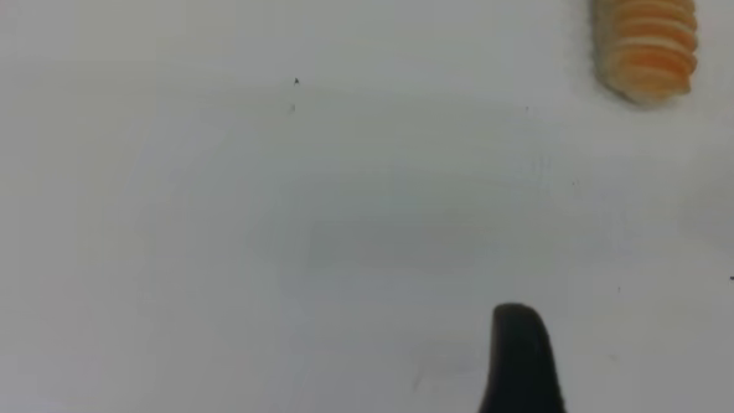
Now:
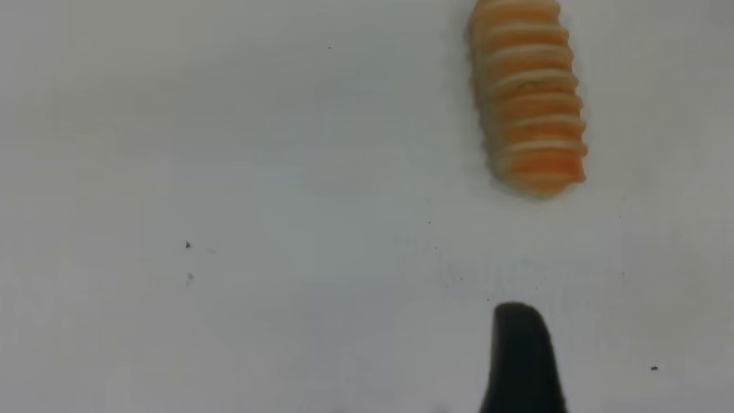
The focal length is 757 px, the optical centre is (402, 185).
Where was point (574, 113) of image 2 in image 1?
[690, 28]
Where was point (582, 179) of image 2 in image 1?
[688, 90]
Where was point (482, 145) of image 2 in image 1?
[591, 55]
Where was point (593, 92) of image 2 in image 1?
[706, 30]
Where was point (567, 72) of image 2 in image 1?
out of view
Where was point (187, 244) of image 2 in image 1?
[296, 81]
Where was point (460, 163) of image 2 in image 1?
[566, 66]
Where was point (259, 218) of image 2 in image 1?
[366, 76]
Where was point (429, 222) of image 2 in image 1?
[528, 110]
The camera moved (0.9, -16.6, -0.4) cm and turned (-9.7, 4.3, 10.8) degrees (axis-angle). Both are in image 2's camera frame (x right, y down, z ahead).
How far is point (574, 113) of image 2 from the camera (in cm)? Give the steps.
Same point in image 1: (690, 28)
Lens distortion: small
Corrected for the turn = (690, 28) rotated by (9.7, -4.3, -10.8) degrees = (594, -154)
Parallax in y = -154 - 113 = -267 px
Pixels from centre = -154 - 185 = -339 px
Depth = (focal length · move down - pixels from centre · move ahead) / parallax = (757 · (-16.6) - (-339) · (-0.4)) / (-267) = (-12566.2 - 135.6) / (-267) = -12701.8 / (-267) = 47.6 cm
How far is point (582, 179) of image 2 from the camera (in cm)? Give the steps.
Same point in image 1: (688, 90)
Lens distortion: small
Corrected for the turn = (688, 90) rotated by (9.7, -4.3, -10.8) degrees = (600, -88)
Parallax in y = -88 - 179 = -267 px
Pixels from centre = -88 - 185 = -273 px
Depth = (focal length · move down - pixels from centre · move ahead) / parallax = (757 · (-16.6) - (-273) · (-0.4)) / (-267) = (-12566.2 - 109.2) / (-267) = -12675.4 / (-267) = 47.5 cm
